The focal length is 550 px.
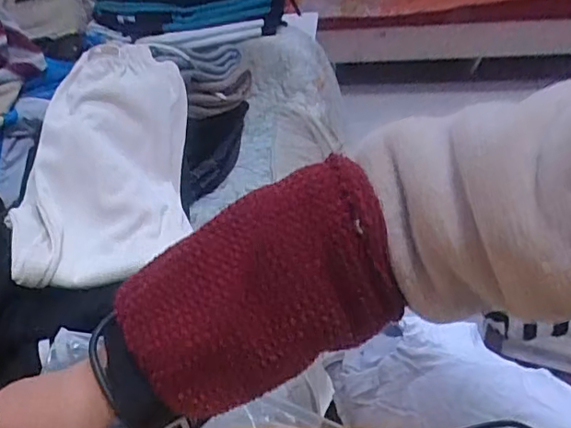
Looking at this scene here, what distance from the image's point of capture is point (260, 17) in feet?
3.884

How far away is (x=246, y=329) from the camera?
0.991 ft

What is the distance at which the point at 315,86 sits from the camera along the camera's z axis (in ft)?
3.972

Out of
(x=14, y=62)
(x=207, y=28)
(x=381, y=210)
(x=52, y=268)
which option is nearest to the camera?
(x=381, y=210)

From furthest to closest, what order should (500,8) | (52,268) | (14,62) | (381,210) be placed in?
(500,8) → (14,62) → (52,268) → (381,210)

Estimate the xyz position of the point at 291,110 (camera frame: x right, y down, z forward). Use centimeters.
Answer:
(1.0, -22.5, 121.6)

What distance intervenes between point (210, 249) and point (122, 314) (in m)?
0.063

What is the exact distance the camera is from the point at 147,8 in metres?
1.077

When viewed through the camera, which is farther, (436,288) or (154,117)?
(154,117)

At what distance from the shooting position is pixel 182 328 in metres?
0.301

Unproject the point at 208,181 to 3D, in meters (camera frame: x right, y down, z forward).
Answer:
(-0.136, -0.056, 0.958)

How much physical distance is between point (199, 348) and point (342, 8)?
6.369ft

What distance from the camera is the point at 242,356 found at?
0.304 m

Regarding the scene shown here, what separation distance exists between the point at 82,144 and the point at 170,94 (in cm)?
14.0

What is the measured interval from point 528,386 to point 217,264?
325 mm

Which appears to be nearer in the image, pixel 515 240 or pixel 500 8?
pixel 515 240

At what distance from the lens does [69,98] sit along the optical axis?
26.39 inches

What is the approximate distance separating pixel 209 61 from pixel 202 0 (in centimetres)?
23.4

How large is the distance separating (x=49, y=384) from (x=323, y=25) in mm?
1702

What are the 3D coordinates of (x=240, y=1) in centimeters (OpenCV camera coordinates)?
(-9.8, -45.9, 118.9)

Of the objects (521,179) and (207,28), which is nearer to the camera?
(521,179)

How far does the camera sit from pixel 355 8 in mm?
2133

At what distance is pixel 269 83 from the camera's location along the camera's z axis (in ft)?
4.019
